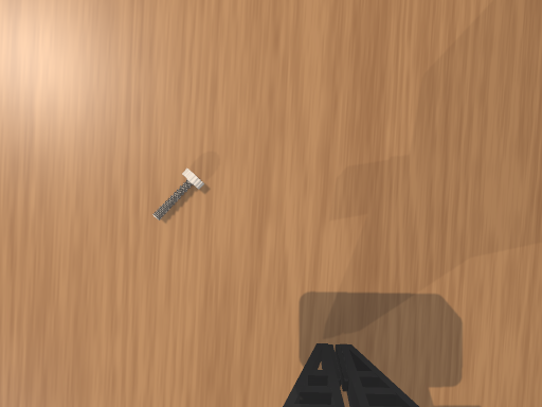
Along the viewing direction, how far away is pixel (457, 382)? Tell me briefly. Close to 14.2 cm.
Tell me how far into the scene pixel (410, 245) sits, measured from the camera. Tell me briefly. About 13.7 cm from the camera.
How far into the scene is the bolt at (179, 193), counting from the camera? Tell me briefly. Looks like 11.5 cm.
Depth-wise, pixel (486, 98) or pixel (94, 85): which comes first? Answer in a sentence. Pixel (94, 85) is in front.
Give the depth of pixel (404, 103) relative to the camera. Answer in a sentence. The camera is 13.4 cm from pixel (404, 103).
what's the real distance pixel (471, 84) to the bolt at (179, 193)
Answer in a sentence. It comes to 11.3 cm.
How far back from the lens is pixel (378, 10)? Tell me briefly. Close to 13.1 cm.
